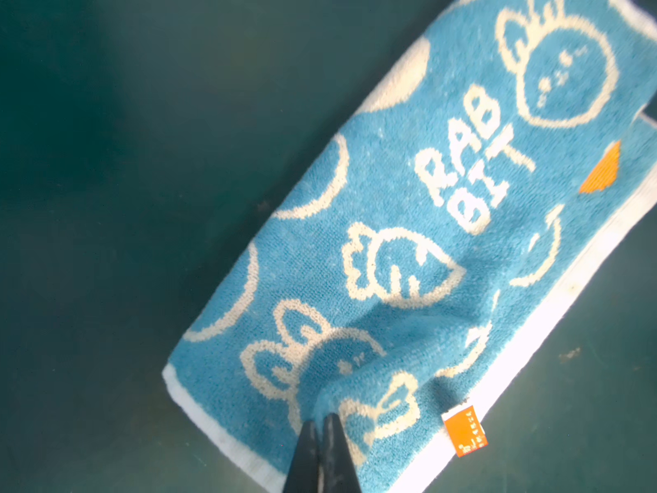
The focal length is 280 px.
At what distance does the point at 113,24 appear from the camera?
13.7 centimetres

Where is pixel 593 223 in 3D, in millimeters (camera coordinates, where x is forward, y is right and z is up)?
(158, 144, 11)

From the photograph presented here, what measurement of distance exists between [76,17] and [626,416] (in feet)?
1.168

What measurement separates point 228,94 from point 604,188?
20.5 cm

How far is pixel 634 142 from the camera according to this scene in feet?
0.516

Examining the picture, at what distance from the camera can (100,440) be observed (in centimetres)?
12.6

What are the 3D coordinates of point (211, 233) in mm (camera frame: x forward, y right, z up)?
(137, -59, 5)

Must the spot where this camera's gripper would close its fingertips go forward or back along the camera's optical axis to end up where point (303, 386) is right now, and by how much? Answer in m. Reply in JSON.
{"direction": "forward", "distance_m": 0.037}

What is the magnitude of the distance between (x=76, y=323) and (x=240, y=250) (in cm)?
8.5

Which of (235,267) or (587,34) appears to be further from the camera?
(587,34)

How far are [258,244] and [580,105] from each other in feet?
0.584

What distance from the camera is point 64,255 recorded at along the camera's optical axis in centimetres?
12.8

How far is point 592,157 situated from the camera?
15.4cm

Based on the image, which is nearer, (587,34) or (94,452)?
(94,452)

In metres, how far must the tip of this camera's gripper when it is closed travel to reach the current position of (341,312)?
0.051

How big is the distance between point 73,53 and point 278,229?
0.127 m

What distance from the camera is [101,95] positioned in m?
0.135

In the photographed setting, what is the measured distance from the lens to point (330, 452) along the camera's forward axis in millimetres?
76

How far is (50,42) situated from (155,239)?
100 millimetres

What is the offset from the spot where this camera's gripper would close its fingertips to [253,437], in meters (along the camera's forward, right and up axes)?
(0.031, -0.030, -0.026)

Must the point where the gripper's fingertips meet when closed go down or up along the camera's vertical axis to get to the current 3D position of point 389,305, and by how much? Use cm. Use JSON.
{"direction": "up", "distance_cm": 2.9}

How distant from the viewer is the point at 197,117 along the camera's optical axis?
0.458ft

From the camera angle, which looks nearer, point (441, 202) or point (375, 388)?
point (375, 388)

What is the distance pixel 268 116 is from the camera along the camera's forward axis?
0.144 meters

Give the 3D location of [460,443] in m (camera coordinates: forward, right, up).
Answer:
(0.129, 0.063, -0.089)
